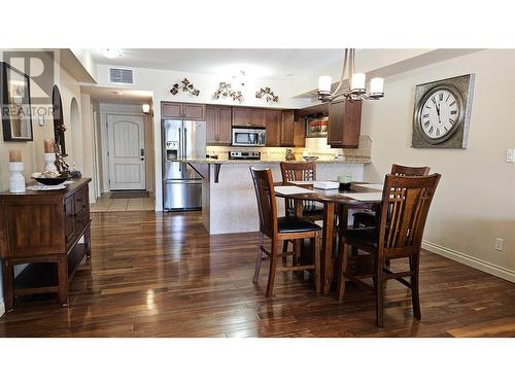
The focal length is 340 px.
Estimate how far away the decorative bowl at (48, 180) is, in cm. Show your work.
Edges: (34, 179), (67, 178)
Real size ~ 25.5 cm
Size in pixels = sqrt((67 - 34)**2 + (179 - 178)**2) = 33 px
Depth = focal length * real size / size in pixels = 340 * 25.5 / 33 = 262.7 cm
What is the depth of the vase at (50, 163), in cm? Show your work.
Edges: (50, 152), (51, 171)
Real size ~ 15.7 cm
Size in pixels = sqrt((51 - 50)**2 + (171 - 152)**2) = 19 px
Depth = focal length * real size / size in pixels = 340 * 15.7 / 19 = 280.9 cm
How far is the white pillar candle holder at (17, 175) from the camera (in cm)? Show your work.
Edges: (16, 162), (17, 192)
Real size ~ 21.6 cm
Size in pixels = sqrt((17 - 16)**2 + (192 - 162)**2) = 30 px
Depth = focal length * real size / size in pixels = 340 * 21.6 / 30 = 244.8 cm
